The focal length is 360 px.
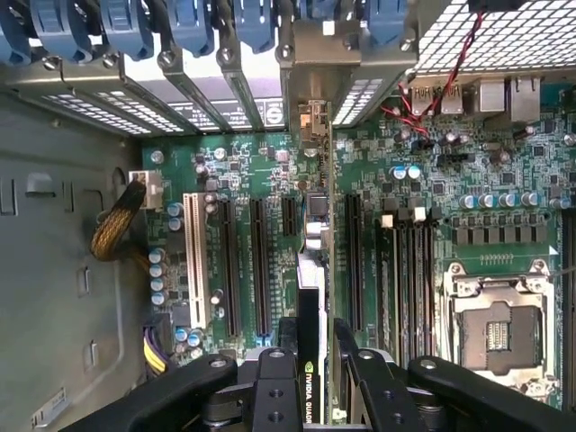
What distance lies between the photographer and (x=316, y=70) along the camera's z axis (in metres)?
0.13

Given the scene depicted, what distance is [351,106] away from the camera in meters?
0.17

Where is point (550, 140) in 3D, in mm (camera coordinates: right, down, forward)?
(170, -51, 229)

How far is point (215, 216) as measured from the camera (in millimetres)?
231

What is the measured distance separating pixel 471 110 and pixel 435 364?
0.16 metres

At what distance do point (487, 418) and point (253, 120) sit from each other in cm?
17.0

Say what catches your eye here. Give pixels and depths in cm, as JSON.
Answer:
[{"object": "processor socket", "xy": [499, 333], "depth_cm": 23.6}, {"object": "gpu", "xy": [314, 256], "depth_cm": 16.2}]

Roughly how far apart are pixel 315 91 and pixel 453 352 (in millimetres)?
194

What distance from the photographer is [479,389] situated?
9.2cm

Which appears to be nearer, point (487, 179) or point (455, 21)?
point (455, 21)

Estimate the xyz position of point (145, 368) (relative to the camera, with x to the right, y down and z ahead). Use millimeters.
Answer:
(-94, 98, 232)

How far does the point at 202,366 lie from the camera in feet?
0.34

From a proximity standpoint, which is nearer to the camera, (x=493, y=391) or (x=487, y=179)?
(x=493, y=391)

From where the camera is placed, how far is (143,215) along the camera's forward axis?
23.1 cm

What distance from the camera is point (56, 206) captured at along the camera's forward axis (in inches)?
6.20

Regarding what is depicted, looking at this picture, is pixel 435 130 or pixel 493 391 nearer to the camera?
pixel 493 391

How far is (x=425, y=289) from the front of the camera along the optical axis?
234 mm
